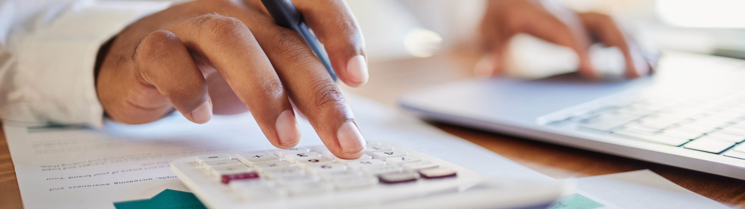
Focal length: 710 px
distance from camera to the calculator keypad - 23.5 cm
